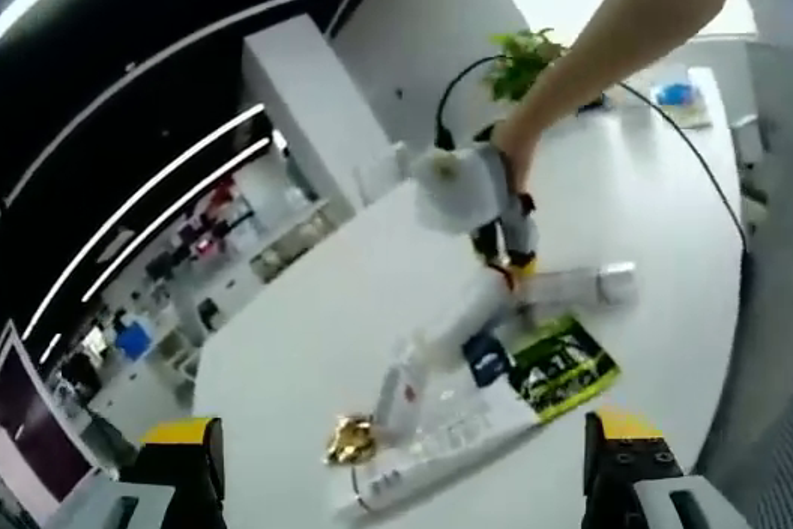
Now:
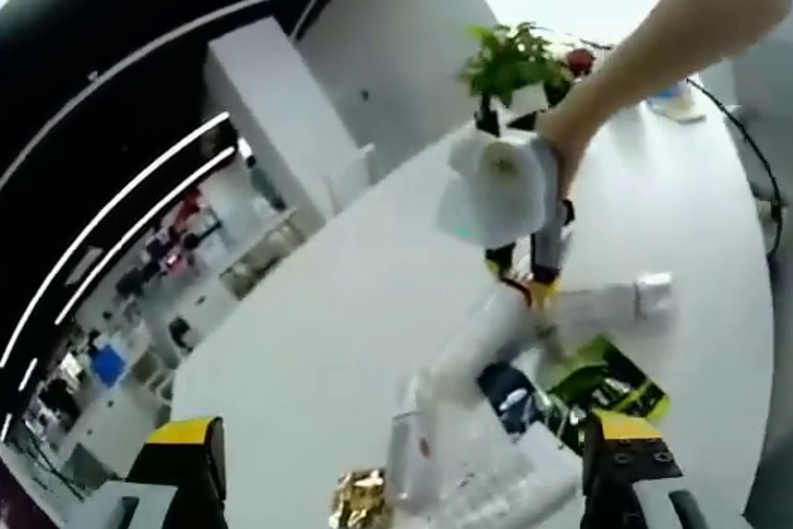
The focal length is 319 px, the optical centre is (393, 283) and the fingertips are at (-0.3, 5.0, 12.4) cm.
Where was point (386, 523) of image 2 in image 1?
[369, 456]
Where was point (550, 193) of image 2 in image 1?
[500, 190]
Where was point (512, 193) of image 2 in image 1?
[456, 192]
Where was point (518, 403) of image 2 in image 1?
[490, 364]
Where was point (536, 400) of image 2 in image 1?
[505, 362]
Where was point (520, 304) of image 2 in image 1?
[502, 285]
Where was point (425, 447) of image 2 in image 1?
[410, 393]
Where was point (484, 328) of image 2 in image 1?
[469, 302]
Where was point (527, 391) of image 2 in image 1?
[498, 355]
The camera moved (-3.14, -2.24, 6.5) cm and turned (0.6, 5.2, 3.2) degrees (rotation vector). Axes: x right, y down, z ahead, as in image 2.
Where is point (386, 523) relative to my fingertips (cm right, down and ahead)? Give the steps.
In image 1: (369, 456)
Lens distortion: too large to triangulate
Estimated depth ≈ 20.7 cm
Right of the camera ≈ -0.6 cm
Down from the camera ≈ 19.7 cm
Offset = (right, down, depth) - fingertips = (-0.6, 19.7, 20.7) - (-0.3, 5.0, 12.4) = (-0.3, 14.7, 8.3) cm
Would closing now pinch that exact spot? no
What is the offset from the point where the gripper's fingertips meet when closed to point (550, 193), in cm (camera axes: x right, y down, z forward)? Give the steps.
In image 1: (500, 190)
Lens distortion: too large to triangulate
Estimated depth ≈ 19.1 cm
Right of the camera ≈ 10.6 cm
Down from the camera ≈ -6.1 cm
Offset = (right, down, depth) - fingertips = (10.6, -6.1, 19.1) - (-0.3, 5.0, 12.4) = (10.9, -11.1, 6.7) cm
Would closing now pinch that exact spot? no
